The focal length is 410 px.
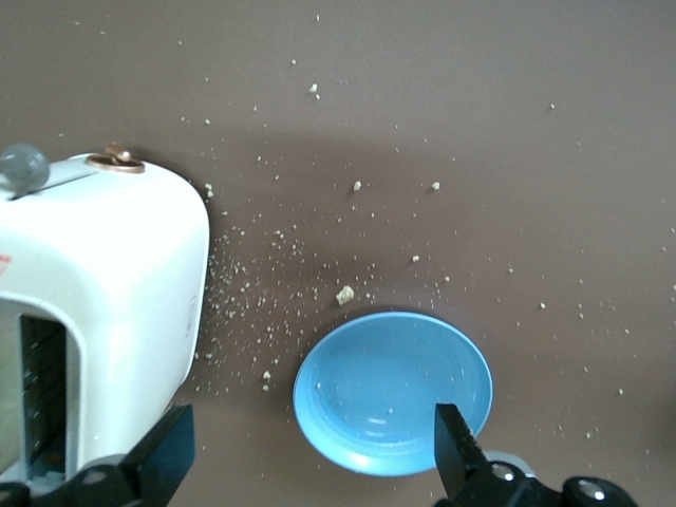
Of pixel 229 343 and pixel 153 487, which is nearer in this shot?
pixel 153 487

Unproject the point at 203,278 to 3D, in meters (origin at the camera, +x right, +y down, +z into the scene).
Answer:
(-0.122, 0.018, 0.362)

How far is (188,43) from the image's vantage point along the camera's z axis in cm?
31.5

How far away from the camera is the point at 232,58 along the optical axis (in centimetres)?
31.9

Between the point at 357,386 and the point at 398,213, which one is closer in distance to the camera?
the point at 398,213

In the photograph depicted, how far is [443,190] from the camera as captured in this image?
0.357 metres

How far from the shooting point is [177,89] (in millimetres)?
326

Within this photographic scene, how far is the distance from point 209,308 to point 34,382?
0.531 ft

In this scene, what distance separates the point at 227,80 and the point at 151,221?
0.448ft

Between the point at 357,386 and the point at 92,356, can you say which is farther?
the point at 357,386

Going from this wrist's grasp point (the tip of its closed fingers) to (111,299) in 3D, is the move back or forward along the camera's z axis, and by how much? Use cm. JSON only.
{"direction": "forward", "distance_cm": 5.5}

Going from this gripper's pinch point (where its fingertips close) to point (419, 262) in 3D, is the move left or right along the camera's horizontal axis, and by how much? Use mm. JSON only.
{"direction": "right", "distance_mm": 83}

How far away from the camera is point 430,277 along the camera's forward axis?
38.4 cm

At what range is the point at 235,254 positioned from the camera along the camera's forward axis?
1.230 feet

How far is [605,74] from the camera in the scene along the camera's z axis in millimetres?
325

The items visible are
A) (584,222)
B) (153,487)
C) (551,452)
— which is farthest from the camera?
(551,452)

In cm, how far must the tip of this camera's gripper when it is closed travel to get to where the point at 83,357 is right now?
14.6

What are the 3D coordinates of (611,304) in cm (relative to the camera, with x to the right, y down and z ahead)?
(26.3, 4.6, 39.6)

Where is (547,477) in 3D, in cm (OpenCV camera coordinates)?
(24.1, 25.7, 47.3)

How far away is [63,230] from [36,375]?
10.4cm

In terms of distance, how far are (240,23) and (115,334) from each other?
0.242 meters

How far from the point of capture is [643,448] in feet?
1.505

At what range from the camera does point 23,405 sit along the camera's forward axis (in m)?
0.244

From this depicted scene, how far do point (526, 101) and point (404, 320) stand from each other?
21.3cm

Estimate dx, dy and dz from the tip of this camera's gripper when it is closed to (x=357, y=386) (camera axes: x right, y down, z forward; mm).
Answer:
(27, 70, 256)

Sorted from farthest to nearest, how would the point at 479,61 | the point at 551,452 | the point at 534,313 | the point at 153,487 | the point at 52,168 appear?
the point at 551,452, the point at 534,313, the point at 479,61, the point at 52,168, the point at 153,487

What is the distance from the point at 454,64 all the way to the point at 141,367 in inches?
12.50
